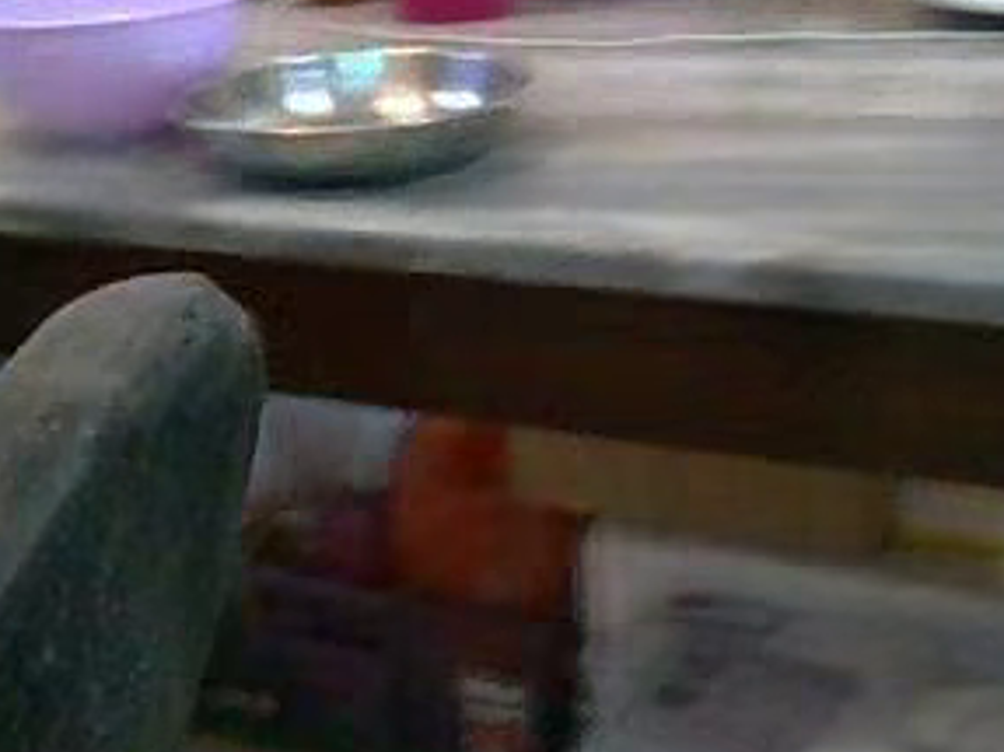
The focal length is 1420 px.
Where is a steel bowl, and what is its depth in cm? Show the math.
Location: (362, 99)
Opposite edges: (190, 111), (512, 111)
Size in the image = 512 − 190 = 322 px
Real size ≈ 15.1 cm
Distance from the camera = focal length × real size ÷ size in the image = 1420 × 15.1 ÷ 322 = 66.6 cm
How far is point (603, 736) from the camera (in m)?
0.949
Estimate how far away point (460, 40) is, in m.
0.871
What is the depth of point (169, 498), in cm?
8.2
